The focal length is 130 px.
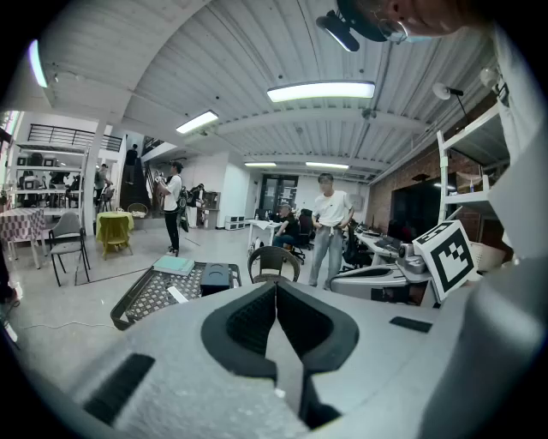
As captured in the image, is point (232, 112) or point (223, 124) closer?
point (232, 112)

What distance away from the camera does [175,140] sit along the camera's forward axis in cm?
295.8

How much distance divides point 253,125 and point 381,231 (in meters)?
3.893

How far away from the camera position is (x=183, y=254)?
2.121m

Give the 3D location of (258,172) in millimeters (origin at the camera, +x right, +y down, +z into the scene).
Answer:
(-668, -1896, 5113)

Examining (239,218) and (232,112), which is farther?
(239,218)

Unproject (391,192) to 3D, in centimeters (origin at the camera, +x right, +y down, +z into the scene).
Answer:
(186.6, -42.1, 162.1)

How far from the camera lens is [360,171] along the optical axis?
365.8 centimetres

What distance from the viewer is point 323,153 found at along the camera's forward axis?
348.3cm

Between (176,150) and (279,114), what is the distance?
3947 mm

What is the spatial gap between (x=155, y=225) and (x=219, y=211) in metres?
2.082

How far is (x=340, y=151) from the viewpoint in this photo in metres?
3.057

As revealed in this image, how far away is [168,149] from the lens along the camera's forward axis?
11.458 feet

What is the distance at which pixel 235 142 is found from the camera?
3.484 metres

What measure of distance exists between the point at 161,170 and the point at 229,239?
5231 mm

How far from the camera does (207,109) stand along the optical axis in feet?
6.366

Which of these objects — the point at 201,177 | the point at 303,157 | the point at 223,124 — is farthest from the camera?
the point at 201,177

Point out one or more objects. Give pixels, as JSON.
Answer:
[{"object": "standing person", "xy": [330, 225]}]
